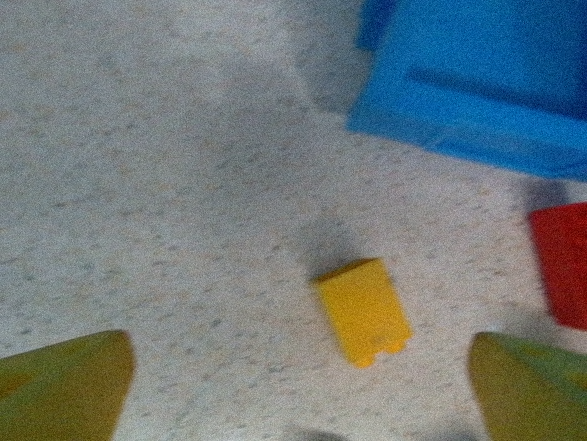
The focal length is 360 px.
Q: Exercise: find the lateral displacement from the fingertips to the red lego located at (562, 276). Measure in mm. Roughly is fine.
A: 138 millimeters right
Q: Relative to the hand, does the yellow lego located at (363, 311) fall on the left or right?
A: right
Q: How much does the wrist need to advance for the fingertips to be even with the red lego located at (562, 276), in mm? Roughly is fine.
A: 87 millimeters
